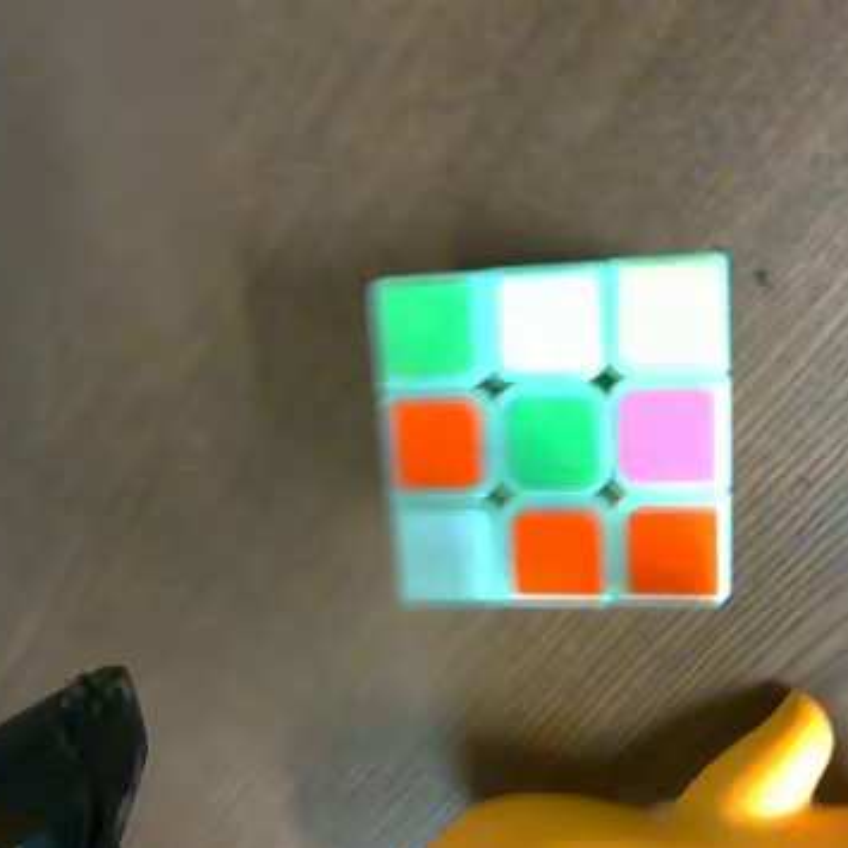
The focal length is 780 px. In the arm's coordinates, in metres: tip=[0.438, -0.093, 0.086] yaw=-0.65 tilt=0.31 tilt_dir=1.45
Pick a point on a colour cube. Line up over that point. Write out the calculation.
Colour cube: at (555, 383)
Going straight down, the gripper lands at: (532, 600)
Offset right in the picture ≈ 0.003 m
Offset up in the picture ≈ 0.037 m
Picture right, in the arm's axes = (cos(yaw), sin(yaw)) = (cos(-0.65), sin(-0.65)) = (0.796, -0.605)
Picture up, in the arm's axes = (-sin(yaw), cos(yaw)) = (0.605, 0.796)
Move = offset right · picture right + offset up · picture up = 0.003 · (0.796, -0.605) + 0.037 · (0.605, 0.796) = (0.025, 0.028) m
Goal = tip + move = (0.438, -0.093) + (0.025, 0.028) = (0.463, -0.065) m
Length of the move = √(0.025² + 0.028²) = 0.038 m
Lined up before moving (within 0.02 m)? 0.038 ≥ 0.02, so no
